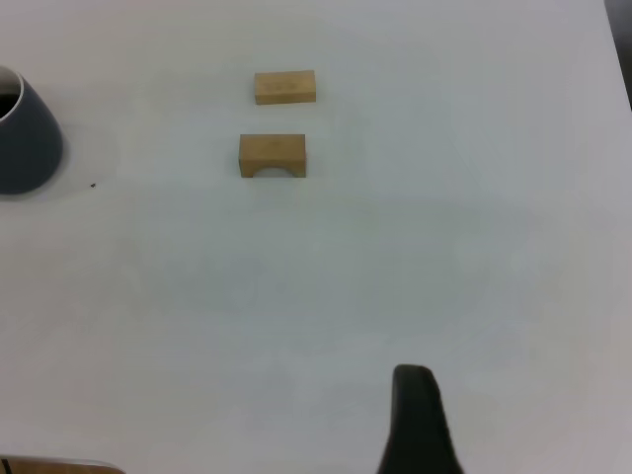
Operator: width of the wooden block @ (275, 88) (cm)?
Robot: 3.0
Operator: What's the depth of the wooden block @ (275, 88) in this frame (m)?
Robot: 0.593
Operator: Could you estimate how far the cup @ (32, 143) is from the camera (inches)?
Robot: 20.4
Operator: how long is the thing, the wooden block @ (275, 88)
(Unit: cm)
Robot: 5.9
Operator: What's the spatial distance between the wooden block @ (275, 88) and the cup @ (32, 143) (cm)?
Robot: 22.7
